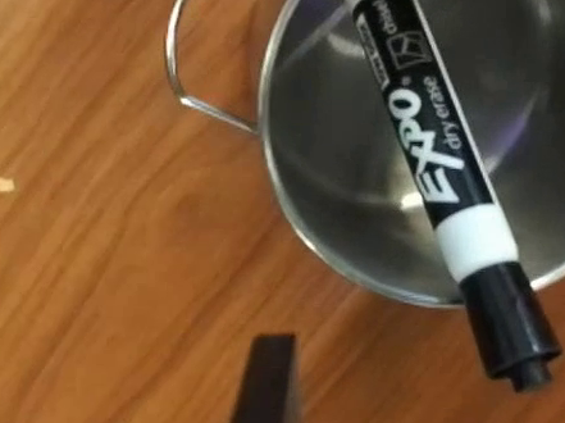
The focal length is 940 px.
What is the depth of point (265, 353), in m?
0.148
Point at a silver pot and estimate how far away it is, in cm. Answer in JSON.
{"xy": [538, 1], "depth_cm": 26.3}
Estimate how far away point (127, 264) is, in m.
0.278
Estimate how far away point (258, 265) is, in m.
0.287
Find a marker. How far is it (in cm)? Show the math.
Pixel: (515, 339)
Edges: (416, 179), (477, 154)
Size in pixels = sqrt((477 - 416)^2 + (179 - 154)^2) = 66 px
True size: about 1.6 cm
Distance from the camera = focal length * true size / size in pixels = 940 * 1.6 / 66 = 22.8 cm
